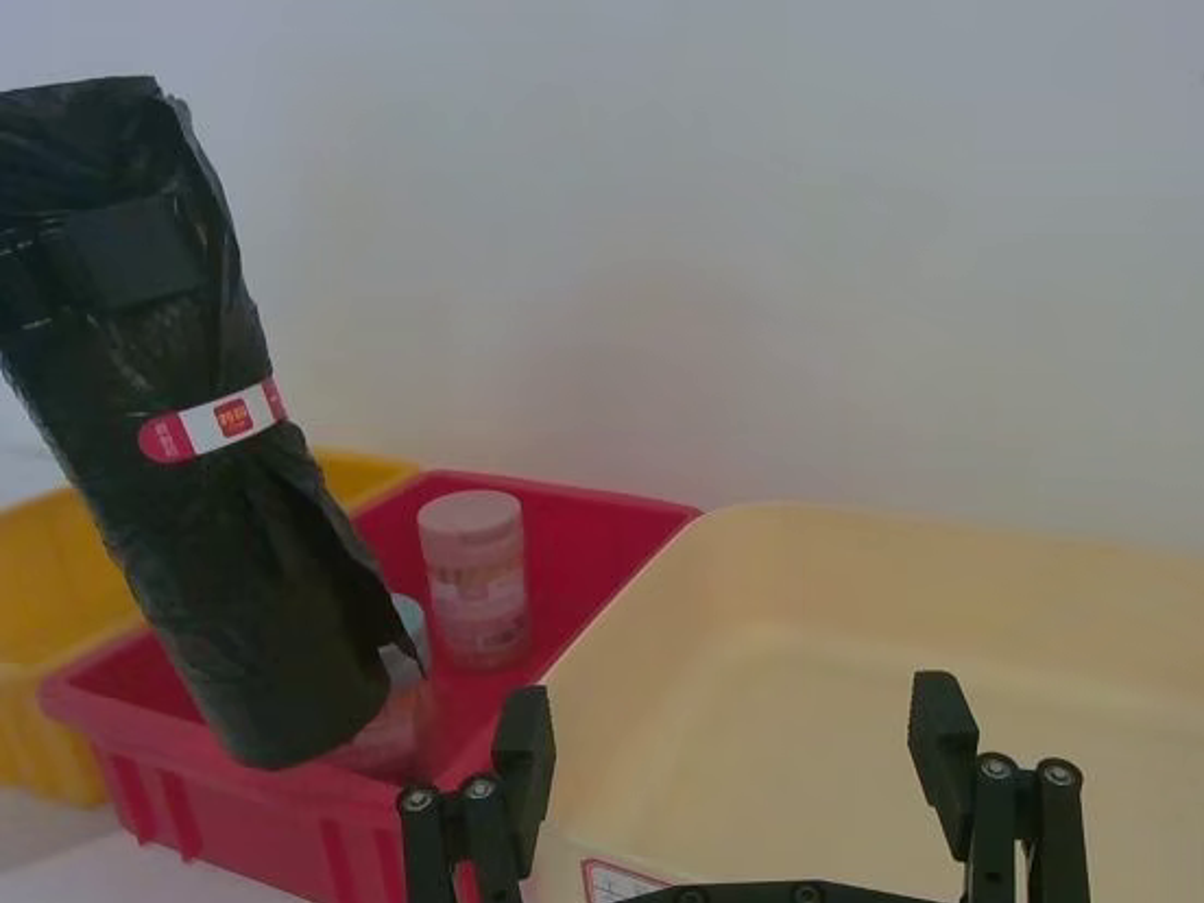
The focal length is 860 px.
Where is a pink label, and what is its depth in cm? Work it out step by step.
Location: (166, 439)
Edges: (140, 449), (280, 401)
Apparent size = sqrt((280 - 140)^2 + (449 - 401)^2) = 148 px
Physical size: about 2.9 cm
Distance from the camera = focal length * physical size / apparent size = 860 * 2.9 / 148 = 16.9 cm
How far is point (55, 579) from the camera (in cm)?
45.6
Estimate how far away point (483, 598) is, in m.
0.405
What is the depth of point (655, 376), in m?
0.497
